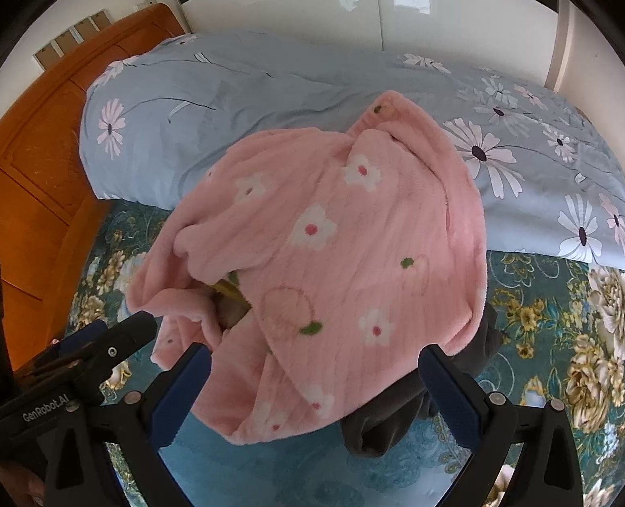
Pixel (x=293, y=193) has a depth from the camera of 7.0 in.
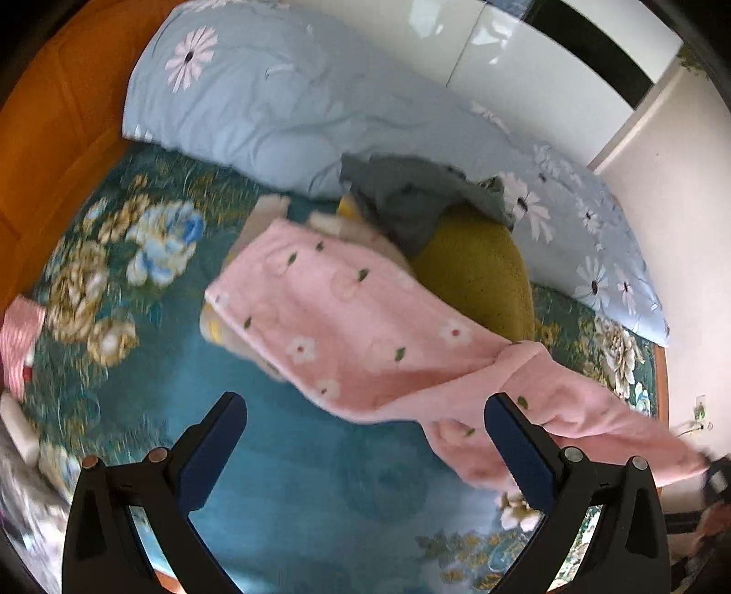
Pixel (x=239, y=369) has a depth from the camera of 15.1 in.
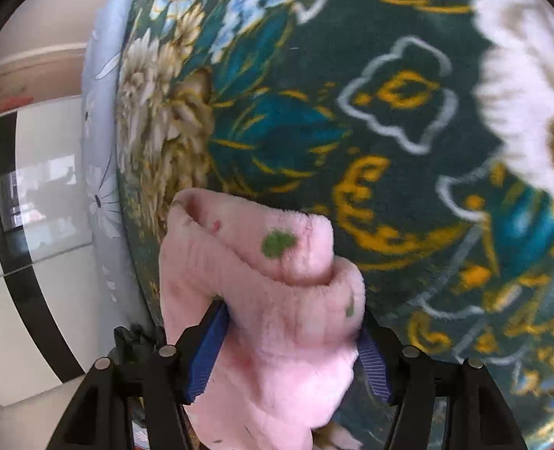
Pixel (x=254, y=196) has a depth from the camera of 5.8 in.
